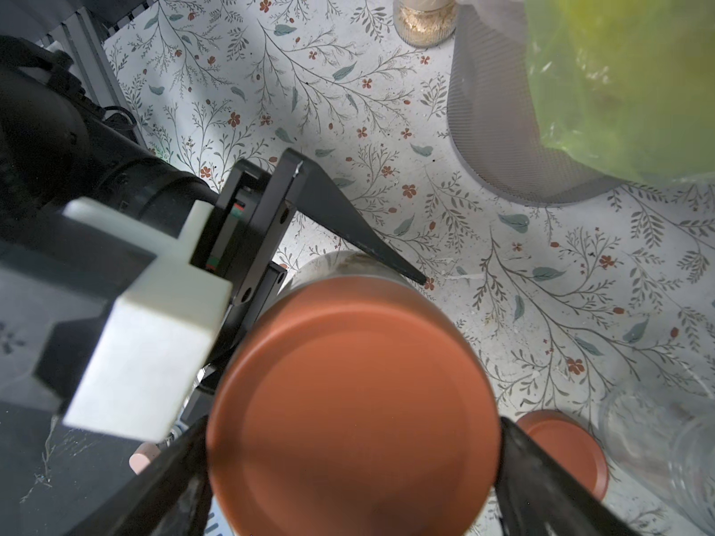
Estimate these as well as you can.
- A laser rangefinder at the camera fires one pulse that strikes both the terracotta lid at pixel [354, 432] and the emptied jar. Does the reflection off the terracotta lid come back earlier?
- Yes.
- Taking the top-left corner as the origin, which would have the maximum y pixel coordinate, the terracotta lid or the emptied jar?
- The terracotta lid.
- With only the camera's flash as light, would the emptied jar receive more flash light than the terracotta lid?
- No.
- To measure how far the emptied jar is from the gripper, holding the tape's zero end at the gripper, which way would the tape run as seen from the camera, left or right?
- Right.
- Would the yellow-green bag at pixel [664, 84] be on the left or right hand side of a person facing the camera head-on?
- Left.
